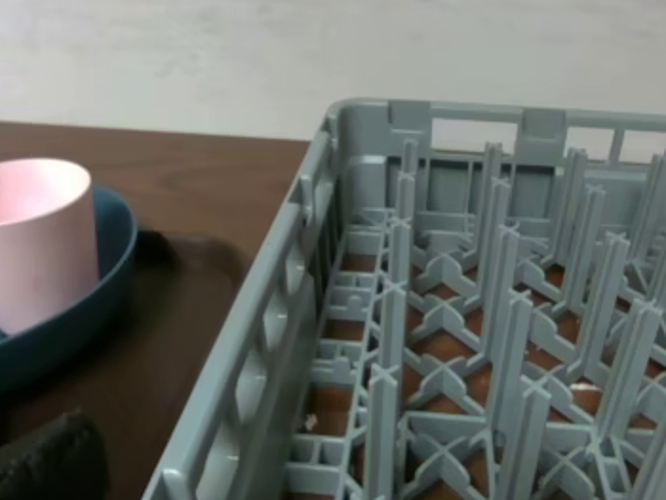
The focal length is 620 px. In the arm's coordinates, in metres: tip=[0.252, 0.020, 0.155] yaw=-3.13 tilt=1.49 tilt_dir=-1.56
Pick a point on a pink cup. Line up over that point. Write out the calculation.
Pink cup: pixel (10, 255)
Spot straight below the gripper: below the picture
Offset right in the picture ≈ -0.187 m
Offset up in the picture ≈ 0.188 m
Picture right, in the arm's axes = (cos(yaw), sin(yaw)) = (cos(-3.13), sin(-3.13)) = (-1.000, -0.012)
Picture up, in the arm's axes = (-sin(yaw), cos(yaw)) = (0.012, -1.000)
Move = offset right · picture right + offset up · picture up = -0.187 · (-1.000, -0.012) + 0.188 · (0.012, -1.000) = (0.189, -0.186) m
Goal = tip + move = (0.252, 0.020) + (0.189, -0.186) = (0.441, -0.166) m
Distance to move = √(0.189² + (-0.186)²) = 0.265 m
Already lined up (within 0.02 m)? 0.265 ≥ 0.02, so no
